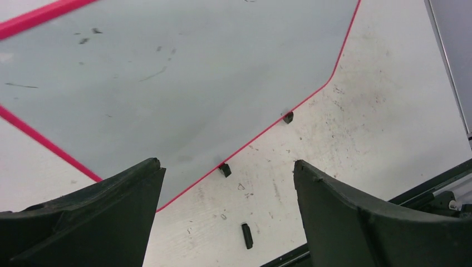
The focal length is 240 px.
[INFO] L/R of the pale glossy whiteboard @ x=164, y=87 w.r.t. gripper: Left.
[INFO] forward distance from the jaw tips along the approach axis to the pale glossy whiteboard @ x=164, y=87: 93mm.
